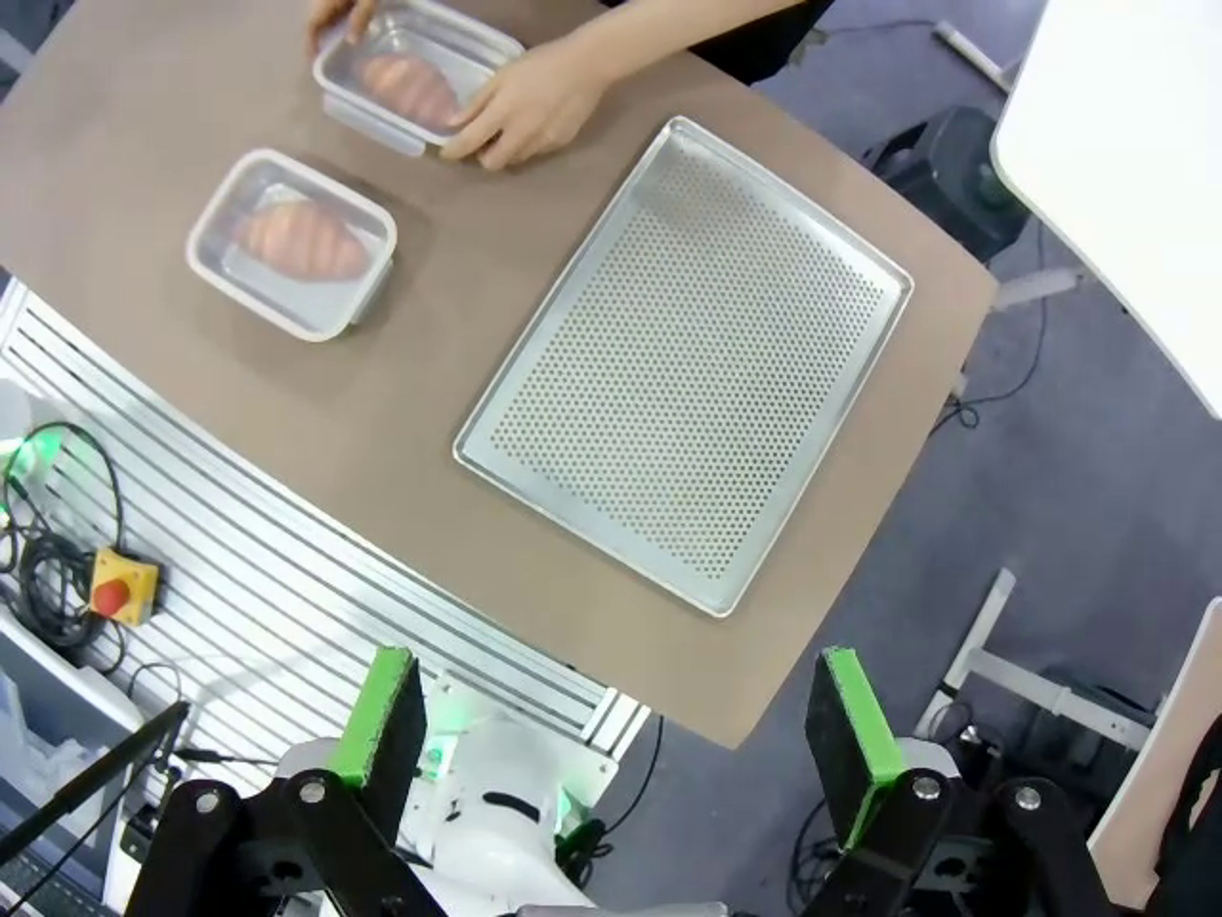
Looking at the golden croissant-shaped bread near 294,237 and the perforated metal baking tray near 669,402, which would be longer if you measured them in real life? The perforated metal baking tray.
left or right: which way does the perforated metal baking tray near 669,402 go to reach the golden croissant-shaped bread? Left.
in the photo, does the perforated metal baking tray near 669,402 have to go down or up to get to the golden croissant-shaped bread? Up.
